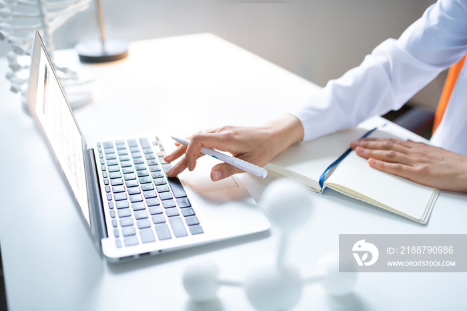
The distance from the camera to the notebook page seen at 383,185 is 90 centimetres.
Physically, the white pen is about 15 centimetres in length.
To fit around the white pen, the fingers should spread 1 centimetre.
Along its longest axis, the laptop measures 32 centimetres.
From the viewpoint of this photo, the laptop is 87 centimetres away.
